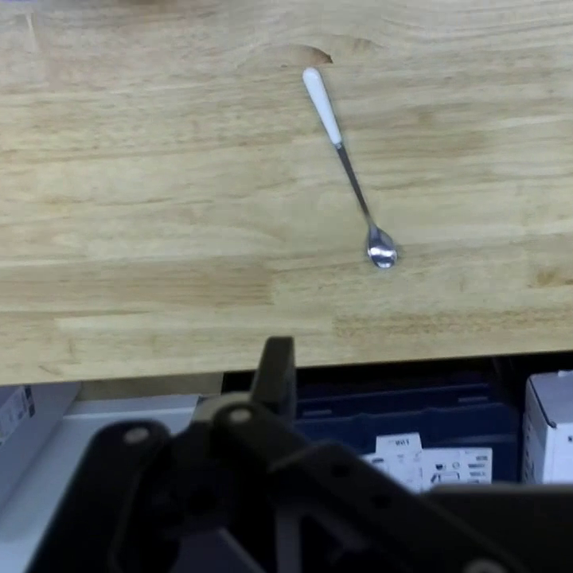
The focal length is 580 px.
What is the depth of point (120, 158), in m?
0.48
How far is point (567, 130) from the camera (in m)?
0.47
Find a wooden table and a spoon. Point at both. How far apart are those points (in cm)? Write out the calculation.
Wooden table: at (73, 200), depth ~ 49.7 cm
Spoon: at (348, 168), depth ~ 48.2 cm
Offset in the image plane ~ 23.5 cm
Depth offset = 49.7 - 48.2 = 1.5 cm
Straight-line distance = sqrt(offset in the image plane**2 + depth offset**2) = sqrt(23.5**2 + 1.5**2) = 23.5 cm
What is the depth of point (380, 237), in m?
0.50
